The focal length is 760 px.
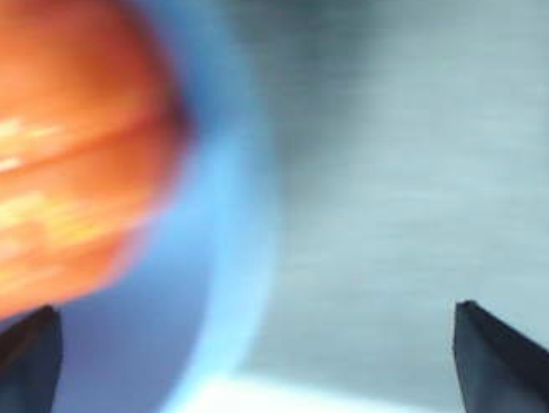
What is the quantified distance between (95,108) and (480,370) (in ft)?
0.251

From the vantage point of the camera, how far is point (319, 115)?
17.0cm

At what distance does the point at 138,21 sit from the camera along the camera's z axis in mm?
145

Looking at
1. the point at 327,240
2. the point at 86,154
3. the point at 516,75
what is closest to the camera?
the point at 86,154

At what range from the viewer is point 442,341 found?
185 mm

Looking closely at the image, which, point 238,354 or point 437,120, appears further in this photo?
point 238,354

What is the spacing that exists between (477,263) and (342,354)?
4.2cm

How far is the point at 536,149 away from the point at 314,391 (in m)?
0.084

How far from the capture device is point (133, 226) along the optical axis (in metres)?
0.148

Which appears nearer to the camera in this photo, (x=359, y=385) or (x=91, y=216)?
(x=91, y=216)

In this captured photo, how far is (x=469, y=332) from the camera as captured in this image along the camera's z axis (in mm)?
115

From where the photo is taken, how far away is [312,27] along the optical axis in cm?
16.2

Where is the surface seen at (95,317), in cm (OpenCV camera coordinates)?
(-4.5, 2.8, 19.1)

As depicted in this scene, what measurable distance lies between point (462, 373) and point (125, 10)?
8.8 centimetres

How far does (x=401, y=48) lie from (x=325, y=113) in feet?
0.073

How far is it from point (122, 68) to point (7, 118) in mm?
22

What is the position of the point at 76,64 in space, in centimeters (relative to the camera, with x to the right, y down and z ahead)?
(-3.5, -2.5, 13.1)

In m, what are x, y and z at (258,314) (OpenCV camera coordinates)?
(-0.004, 0.027, 0.194)

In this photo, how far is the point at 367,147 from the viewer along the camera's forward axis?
17.0 cm

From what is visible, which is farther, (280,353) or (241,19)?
(280,353)

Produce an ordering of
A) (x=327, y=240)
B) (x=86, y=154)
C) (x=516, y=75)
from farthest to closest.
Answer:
(x=327, y=240), (x=516, y=75), (x=86, y=154)

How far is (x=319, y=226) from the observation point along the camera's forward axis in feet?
0.593

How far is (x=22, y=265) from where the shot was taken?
14.2cm
